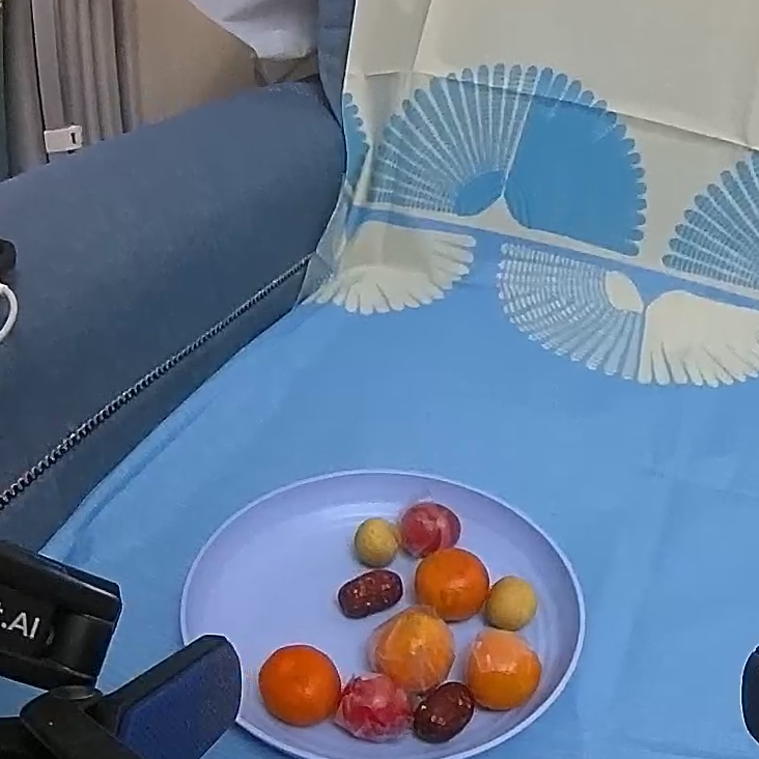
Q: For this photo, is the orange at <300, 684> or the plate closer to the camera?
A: the orange
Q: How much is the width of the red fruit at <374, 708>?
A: approx. 32 millimetres
